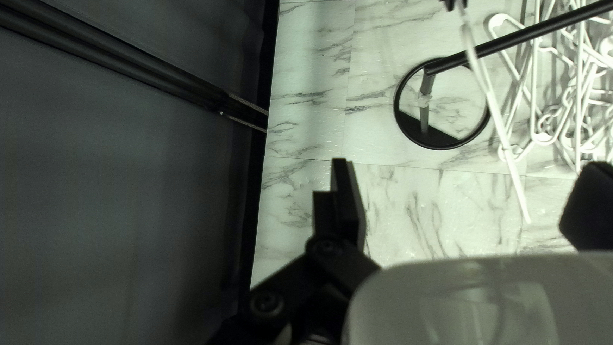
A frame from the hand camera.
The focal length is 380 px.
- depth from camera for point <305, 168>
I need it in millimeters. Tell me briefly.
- Roughly 744mm.
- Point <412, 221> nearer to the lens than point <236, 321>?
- No.
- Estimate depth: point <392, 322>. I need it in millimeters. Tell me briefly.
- Estimated at 71mm.
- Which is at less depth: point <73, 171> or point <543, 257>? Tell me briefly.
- It looks like point <543, 257> is nearer.
